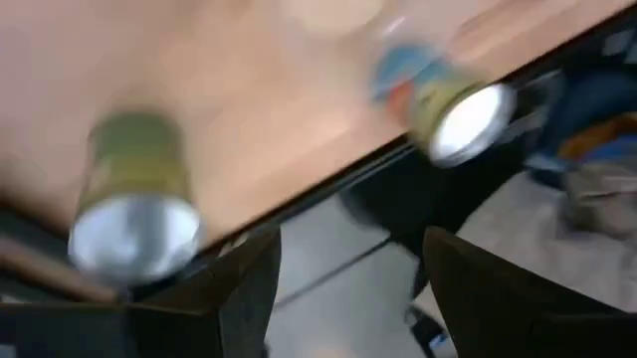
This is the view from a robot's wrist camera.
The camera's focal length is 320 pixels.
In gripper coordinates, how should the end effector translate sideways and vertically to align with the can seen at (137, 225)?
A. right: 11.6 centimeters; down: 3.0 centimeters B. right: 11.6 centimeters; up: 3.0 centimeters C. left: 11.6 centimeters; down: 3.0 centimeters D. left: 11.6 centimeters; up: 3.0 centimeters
C
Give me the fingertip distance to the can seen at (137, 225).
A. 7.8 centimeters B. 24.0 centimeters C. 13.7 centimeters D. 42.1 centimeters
C
